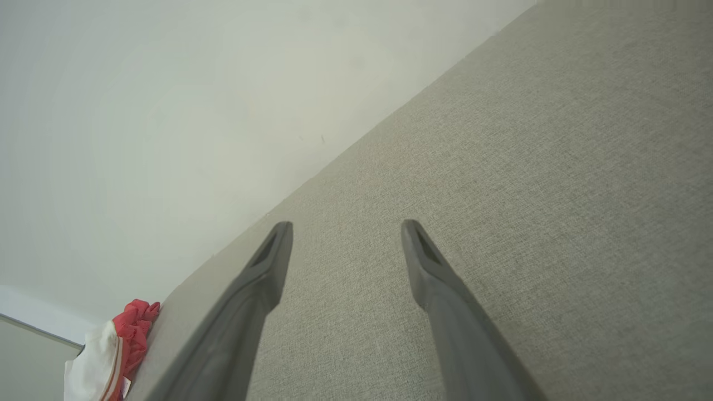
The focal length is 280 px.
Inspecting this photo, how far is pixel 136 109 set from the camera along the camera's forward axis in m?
0.557

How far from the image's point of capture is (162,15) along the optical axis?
46.6cm

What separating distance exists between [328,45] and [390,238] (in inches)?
17.85

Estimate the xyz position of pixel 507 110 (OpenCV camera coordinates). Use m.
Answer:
(0.135, -0.101, 0.245)

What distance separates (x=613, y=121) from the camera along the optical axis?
17.5cm

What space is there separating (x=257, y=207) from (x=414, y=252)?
0.689m

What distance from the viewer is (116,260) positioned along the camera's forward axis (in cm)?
79.8

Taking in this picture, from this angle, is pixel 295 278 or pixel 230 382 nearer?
pixel 230 382

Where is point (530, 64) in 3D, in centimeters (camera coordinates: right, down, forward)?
(17.4, -15.8, 26.8)

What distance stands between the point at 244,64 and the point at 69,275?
90.6cm

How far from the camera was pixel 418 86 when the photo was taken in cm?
56.6

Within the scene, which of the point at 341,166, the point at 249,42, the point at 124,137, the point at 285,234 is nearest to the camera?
the point at 285,234

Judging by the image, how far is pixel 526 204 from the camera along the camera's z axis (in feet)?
0.589

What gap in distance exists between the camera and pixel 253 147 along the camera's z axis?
0.621 meters

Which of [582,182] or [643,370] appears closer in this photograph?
[643,370]

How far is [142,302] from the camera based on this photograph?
1.999 ft

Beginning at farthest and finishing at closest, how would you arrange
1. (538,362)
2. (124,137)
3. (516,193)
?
(124,137)
(516,193)
(538,362)

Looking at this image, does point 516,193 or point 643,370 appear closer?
point 643,370

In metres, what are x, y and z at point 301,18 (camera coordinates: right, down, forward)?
(-0.104, -0.369, 0.485)

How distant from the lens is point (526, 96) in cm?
24.0

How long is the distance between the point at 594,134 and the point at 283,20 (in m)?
0.525

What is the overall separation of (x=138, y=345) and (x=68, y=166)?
482 mm

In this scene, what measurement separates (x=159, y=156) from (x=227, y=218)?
21.1 centimetres
